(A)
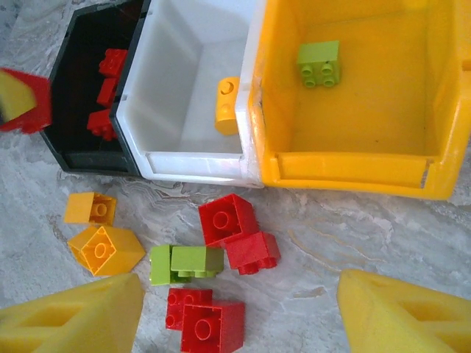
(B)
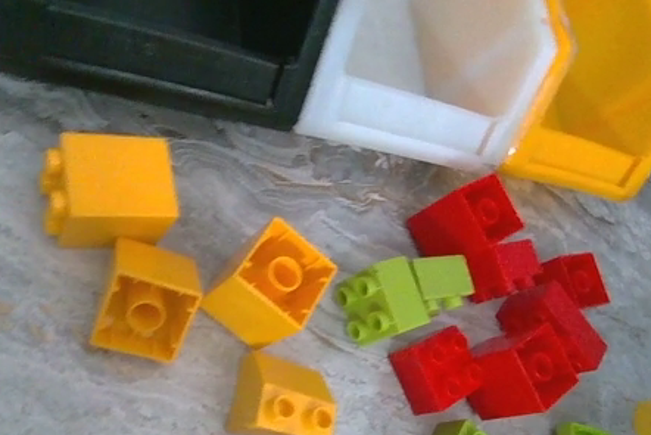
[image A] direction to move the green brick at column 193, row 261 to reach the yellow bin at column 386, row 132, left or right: right
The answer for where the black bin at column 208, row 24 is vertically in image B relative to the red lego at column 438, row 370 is up.
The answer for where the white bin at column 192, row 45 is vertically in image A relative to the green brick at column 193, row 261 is up.
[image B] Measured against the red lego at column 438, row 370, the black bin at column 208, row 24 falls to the left in the image.
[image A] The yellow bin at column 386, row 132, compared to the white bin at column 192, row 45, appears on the right side in the image.
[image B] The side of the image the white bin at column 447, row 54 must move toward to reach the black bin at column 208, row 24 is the left.
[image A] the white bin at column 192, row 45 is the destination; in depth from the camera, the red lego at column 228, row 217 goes farther
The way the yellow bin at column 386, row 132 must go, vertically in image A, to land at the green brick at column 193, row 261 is down.
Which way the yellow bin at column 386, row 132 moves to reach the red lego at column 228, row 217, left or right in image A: left.
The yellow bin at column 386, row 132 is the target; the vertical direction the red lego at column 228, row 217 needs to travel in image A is up.
